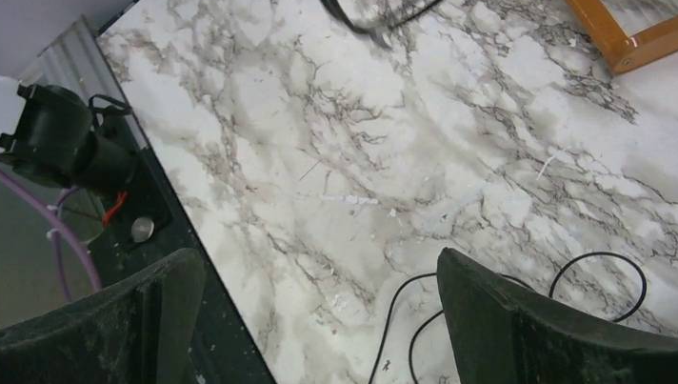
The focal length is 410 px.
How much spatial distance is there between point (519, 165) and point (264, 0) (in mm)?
360

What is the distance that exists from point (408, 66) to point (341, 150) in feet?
0.355

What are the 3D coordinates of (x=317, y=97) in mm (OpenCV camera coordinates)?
(-23, -100, 444)

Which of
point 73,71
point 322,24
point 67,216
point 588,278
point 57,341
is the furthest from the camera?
point 73,71

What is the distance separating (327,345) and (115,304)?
0.295 m

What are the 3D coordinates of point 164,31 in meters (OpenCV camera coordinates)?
(-0.234, -0.214, 0.553)

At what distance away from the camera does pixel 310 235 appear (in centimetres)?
39.8

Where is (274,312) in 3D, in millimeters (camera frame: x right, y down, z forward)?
(-61, 114, 386)

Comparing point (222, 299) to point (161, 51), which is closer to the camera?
point (222, 299)

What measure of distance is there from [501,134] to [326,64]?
199mm

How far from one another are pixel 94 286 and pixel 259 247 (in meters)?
0.206

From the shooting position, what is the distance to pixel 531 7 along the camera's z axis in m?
0.399

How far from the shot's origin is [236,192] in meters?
0.440

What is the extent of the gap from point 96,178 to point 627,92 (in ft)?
1.695

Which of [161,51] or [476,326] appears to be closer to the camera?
[476,326]

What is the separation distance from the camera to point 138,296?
10.0cm

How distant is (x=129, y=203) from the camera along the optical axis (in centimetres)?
47.4

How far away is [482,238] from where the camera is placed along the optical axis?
34.9cm

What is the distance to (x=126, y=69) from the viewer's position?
0.555 m

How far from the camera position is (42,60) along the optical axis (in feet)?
2.026

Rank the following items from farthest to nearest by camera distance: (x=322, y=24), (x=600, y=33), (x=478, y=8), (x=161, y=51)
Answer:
(x=161, y=51), (x=322, y=24), (x=478, y=8), (x=600, y=33)

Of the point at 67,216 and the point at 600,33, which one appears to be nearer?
the point at 600,33

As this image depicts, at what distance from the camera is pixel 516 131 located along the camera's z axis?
1.208 feet
